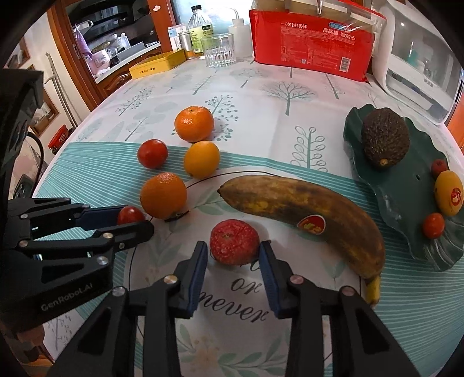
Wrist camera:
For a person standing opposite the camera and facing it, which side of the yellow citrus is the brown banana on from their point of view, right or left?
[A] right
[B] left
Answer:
B
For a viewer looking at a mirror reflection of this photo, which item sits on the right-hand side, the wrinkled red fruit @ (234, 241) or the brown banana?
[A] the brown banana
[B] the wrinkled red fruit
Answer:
B
